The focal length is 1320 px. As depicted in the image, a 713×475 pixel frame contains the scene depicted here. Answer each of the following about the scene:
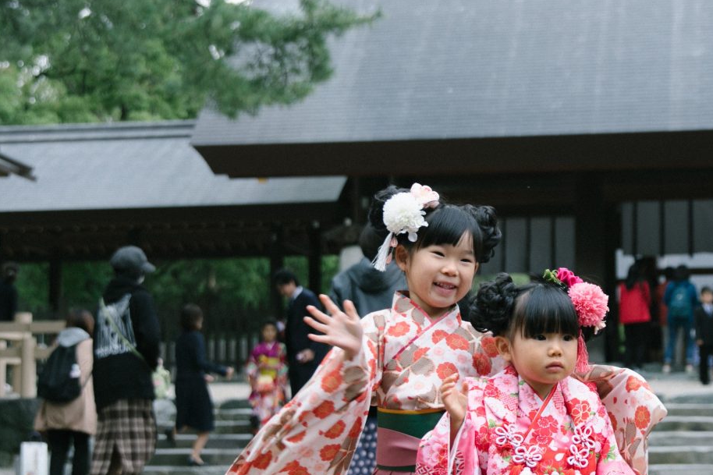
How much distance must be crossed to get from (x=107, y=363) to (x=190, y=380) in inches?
150

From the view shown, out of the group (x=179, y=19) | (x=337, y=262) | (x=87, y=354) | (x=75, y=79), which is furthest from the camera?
(x=75, y=79)

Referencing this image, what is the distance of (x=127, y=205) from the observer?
19.1 m

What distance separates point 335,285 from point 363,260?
19cm

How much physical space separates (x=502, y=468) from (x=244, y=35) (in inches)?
416

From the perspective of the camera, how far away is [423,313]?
3.14 m

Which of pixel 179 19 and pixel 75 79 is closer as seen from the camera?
pixel 179 19

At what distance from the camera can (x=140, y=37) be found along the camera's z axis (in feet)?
47.7

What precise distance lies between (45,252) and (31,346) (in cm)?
899

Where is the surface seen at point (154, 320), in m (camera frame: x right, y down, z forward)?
(-1.11, 0.46, 7.41)

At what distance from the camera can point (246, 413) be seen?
13543mm

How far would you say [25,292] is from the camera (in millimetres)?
28596

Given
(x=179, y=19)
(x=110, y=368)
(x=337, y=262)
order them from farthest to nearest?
(x=337, y=262)
(x=179, y=19)
(x=110, y=368)

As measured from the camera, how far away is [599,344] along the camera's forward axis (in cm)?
1614

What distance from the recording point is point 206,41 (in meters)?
13.1

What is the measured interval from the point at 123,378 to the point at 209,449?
5074 mm

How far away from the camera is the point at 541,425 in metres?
2.88

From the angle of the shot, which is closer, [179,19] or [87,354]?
[87,354]

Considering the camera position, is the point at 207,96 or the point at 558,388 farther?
the point at 207,96

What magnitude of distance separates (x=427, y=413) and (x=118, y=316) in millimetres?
4644

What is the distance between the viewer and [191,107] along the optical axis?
25.8 m

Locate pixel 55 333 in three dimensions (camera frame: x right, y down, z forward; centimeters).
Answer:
(-322, 104, 1457)

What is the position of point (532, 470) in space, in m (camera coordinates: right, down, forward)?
(0.38, 0.51, 2.83)
